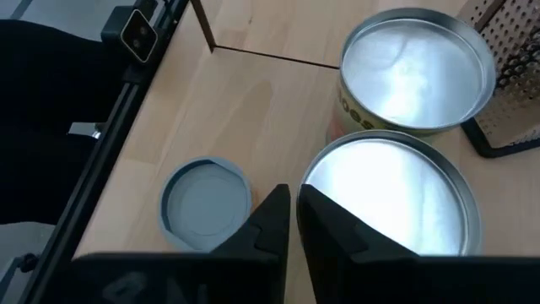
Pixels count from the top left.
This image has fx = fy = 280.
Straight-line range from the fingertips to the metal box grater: 217 millimetres.
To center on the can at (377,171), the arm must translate right.
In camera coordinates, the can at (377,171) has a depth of 108 millimetres.
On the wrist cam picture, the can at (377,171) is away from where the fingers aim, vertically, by 10 millimetres up.
